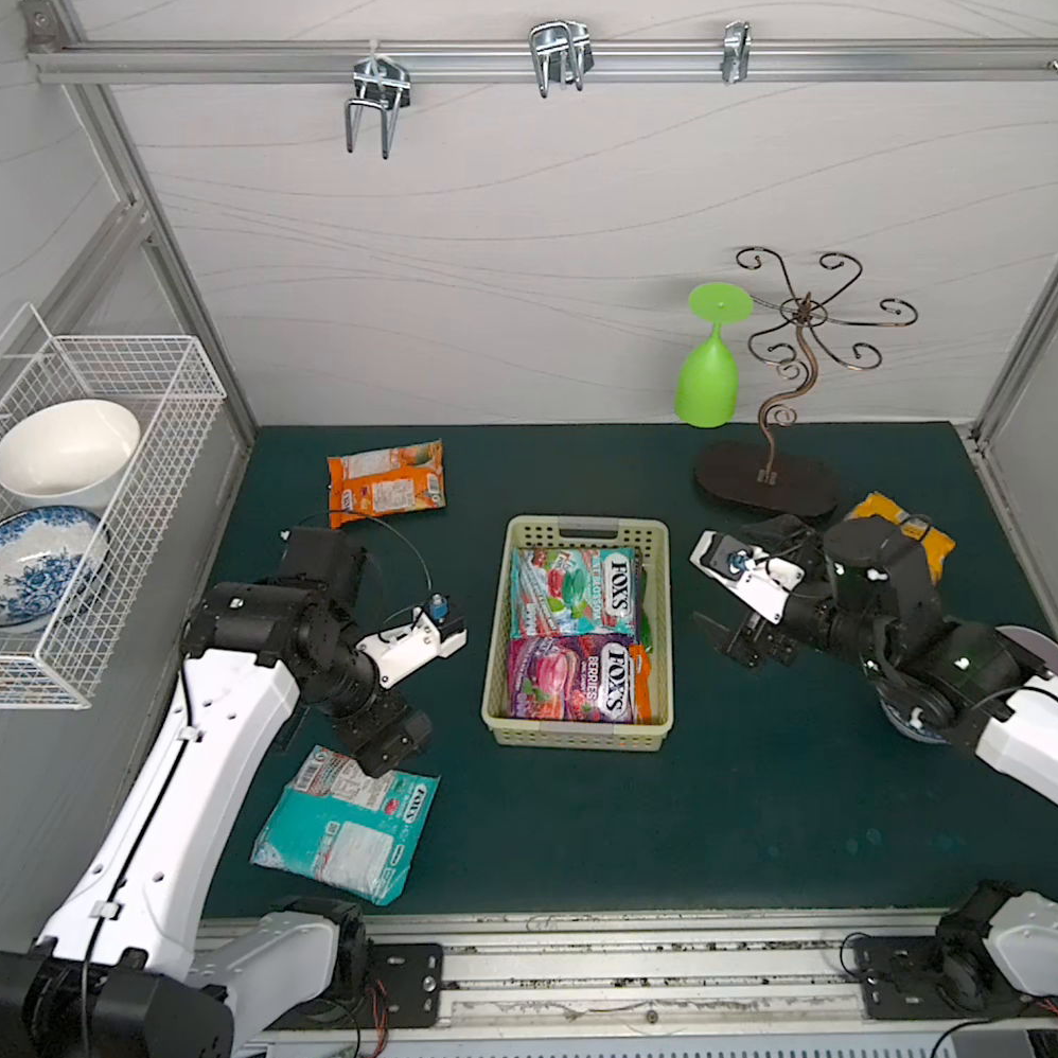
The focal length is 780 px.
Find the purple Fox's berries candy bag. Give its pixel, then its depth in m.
(578, 677), 0.907 m
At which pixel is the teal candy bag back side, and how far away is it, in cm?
(352, 823), 83.1 cm
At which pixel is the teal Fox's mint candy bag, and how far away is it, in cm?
(558, 592), 96.9 cm
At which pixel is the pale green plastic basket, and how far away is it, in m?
(580, 631), 0.941 m
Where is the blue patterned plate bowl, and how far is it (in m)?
(23, 567), 0.664 m
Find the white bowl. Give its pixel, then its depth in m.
(57, 452), 0.723 m
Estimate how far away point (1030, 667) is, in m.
0.534
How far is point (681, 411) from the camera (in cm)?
101.7
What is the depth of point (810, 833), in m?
0.847
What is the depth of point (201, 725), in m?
0.469
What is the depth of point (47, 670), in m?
0.555
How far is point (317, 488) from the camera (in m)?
1.161
